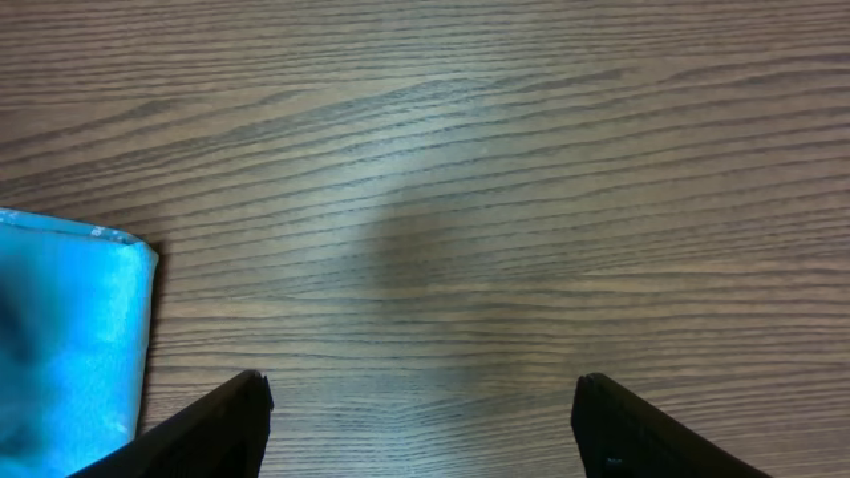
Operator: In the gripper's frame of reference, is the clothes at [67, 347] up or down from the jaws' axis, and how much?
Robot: You'd move 0.084 m down.
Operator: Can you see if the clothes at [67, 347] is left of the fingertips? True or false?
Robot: True.
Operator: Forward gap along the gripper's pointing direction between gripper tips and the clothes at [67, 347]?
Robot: It's 0.118 m.
